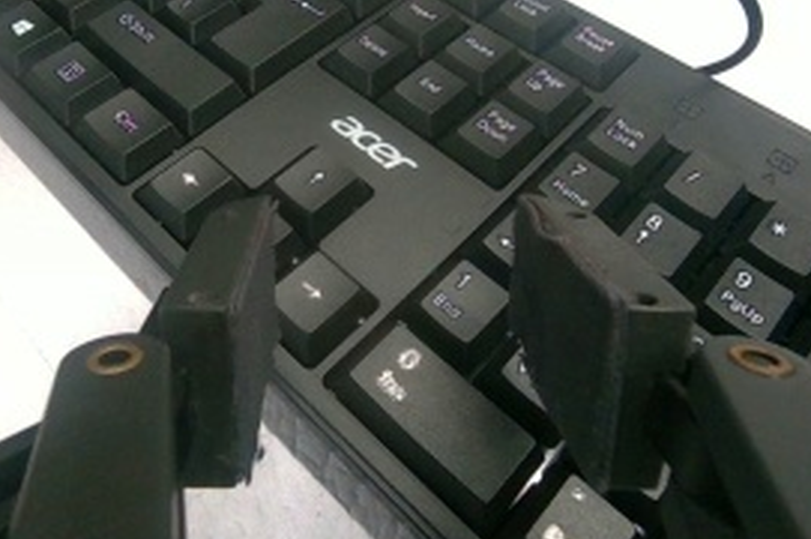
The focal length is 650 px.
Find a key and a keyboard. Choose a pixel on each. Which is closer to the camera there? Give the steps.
Key: pixel (450, 432), depth ≈ 11.0 cm
Keyboard: pixel (237, 40), depth ≈ 16.4 cm
Compare the depths: 11.0 < 16.4
Answer: key
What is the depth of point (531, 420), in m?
0.11
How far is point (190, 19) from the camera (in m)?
0.17
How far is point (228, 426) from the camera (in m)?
0.07
